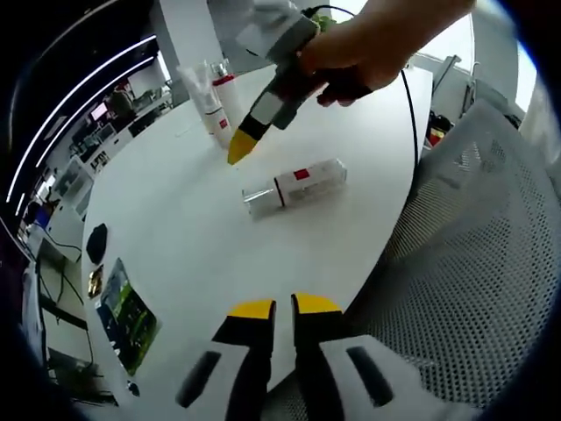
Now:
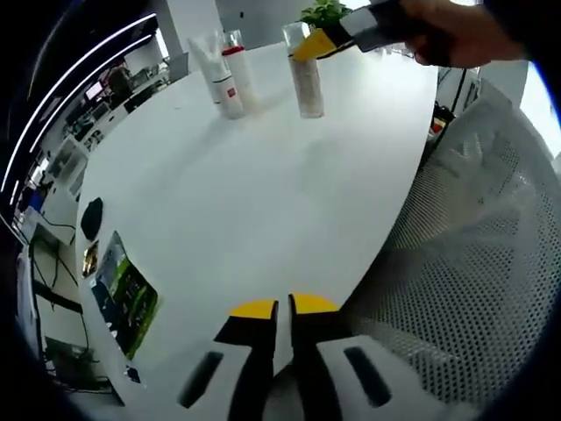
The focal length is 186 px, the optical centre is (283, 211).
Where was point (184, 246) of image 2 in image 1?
[180, 275]
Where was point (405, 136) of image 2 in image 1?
[398, 152]
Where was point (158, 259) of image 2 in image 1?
[157, 286]
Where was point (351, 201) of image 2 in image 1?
[338, 229]
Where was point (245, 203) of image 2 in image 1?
[236, 234]
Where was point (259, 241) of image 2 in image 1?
[247, 272]
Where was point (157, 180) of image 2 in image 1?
[156, 210]
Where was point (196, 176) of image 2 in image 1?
[192, 208]
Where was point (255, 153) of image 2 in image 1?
[246, 183]
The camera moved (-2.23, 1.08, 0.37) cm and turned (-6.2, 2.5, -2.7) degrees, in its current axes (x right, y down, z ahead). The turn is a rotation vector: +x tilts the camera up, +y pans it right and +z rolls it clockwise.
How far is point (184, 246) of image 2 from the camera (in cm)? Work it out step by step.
Same point in image 1: (180, 275)
Lens distortion: too large to triangulate
Depth ≈ 18.1 cm
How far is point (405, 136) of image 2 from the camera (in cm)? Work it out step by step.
Same point in image 1: (398, 152)
Lens distortion: too large to triangulate
Depth ≈ 23.3 cm
